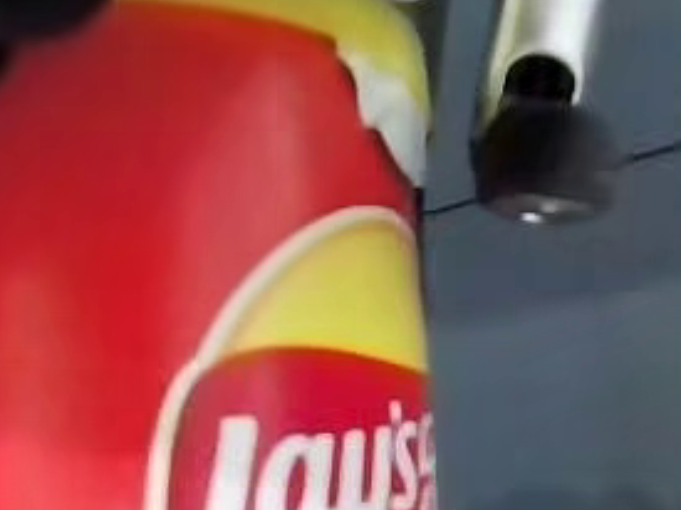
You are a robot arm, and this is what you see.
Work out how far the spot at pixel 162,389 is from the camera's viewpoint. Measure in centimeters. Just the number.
6.1
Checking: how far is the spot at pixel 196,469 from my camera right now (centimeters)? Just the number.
6.1
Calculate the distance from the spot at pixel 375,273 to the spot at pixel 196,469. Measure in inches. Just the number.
1.0
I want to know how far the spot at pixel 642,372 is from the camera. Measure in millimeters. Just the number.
249
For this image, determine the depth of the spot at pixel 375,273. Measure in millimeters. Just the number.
73
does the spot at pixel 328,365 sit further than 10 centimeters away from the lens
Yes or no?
No
